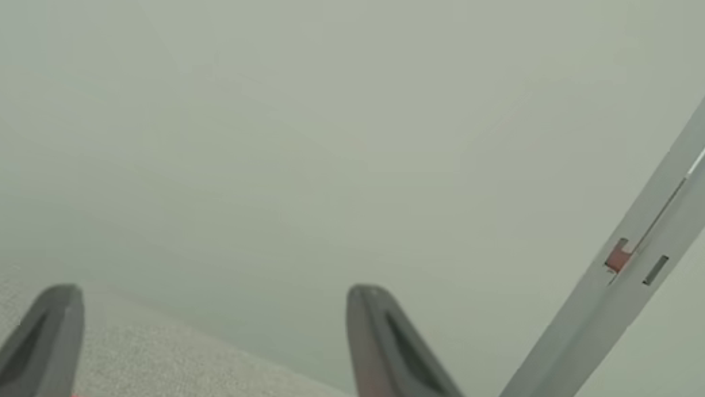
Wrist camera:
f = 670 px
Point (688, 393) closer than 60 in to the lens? yes
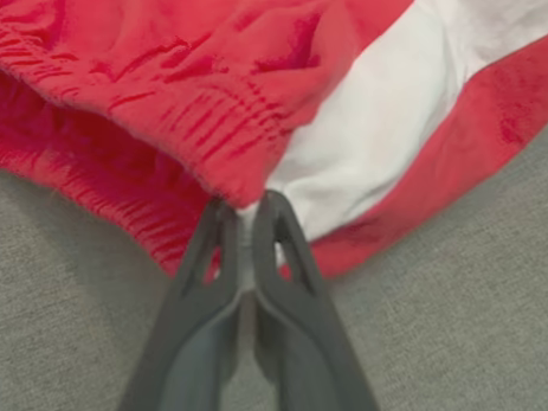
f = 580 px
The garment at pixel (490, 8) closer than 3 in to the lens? no
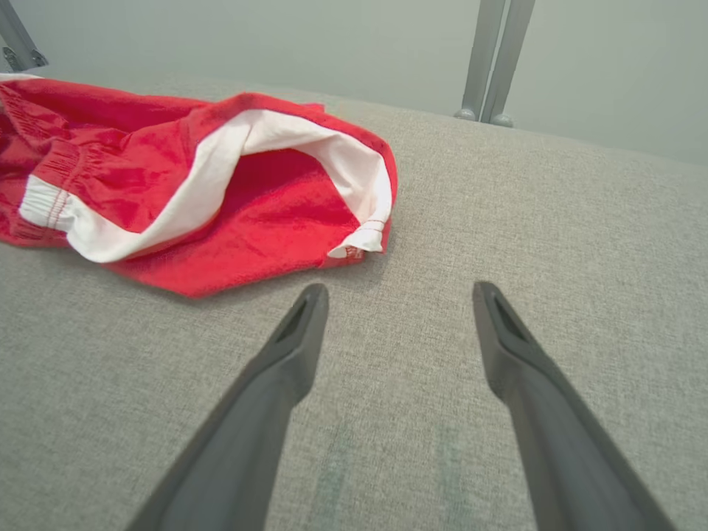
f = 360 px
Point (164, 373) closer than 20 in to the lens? yes
